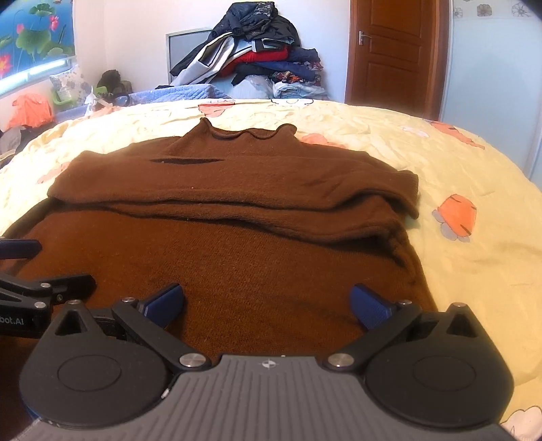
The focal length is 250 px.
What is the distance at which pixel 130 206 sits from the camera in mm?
208

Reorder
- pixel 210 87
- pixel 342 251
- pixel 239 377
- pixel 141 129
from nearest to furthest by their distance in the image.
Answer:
pixel 239 377, pixel 342 251, pixel 141 129, pixel 210 87

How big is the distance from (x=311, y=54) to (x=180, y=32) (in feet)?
4.29

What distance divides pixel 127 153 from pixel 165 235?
0.22 metres

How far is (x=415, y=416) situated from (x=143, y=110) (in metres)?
0.77

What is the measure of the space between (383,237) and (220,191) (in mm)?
135

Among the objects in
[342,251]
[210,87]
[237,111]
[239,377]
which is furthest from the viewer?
[210,87]

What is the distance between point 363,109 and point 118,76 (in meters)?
2.83

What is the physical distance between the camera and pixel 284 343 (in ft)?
0.39

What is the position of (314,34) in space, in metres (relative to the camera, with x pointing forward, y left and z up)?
(1.742, -0.408, 1.720)

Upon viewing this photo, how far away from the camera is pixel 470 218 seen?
0.20 m

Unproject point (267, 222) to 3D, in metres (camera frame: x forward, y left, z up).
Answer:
(0.186, 0.000, 0.004)

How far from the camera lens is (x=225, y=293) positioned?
14.3 cm

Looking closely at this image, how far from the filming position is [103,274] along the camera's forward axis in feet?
0.50

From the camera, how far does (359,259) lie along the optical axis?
0.16 metres

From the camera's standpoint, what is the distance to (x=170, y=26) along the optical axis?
1783 mm

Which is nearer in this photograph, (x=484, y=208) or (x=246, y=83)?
(x=484, y=208)

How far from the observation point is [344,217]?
187mm

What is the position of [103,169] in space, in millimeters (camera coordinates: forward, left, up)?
(251, 198, 69)

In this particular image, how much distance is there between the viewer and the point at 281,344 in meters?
0.12

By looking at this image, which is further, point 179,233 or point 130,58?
point 130,58

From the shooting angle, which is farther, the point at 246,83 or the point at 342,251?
the point at 246,83

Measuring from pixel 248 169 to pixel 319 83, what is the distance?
78.92 inches
